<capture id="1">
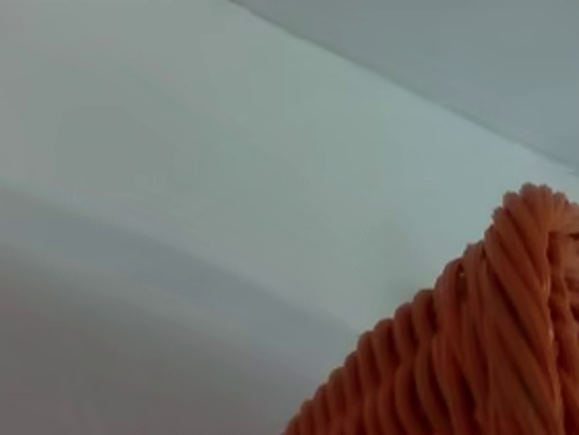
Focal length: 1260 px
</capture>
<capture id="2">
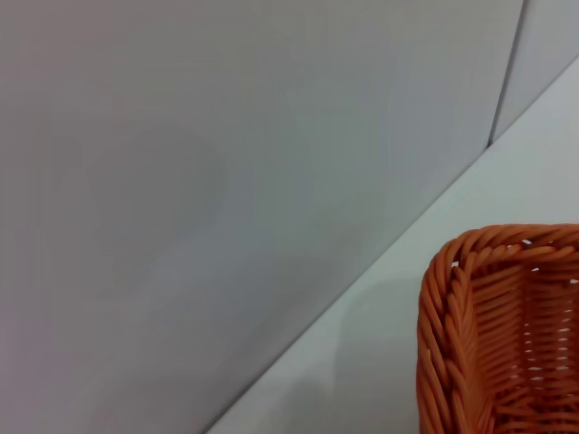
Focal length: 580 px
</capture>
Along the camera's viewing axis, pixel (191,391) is 246 mm out.
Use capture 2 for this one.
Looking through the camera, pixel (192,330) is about 221 mm away.
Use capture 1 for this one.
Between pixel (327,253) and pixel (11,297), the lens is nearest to pixel (11,297).
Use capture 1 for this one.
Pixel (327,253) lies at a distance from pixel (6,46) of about 156 mm.
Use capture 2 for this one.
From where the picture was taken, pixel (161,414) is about 238 mm away.
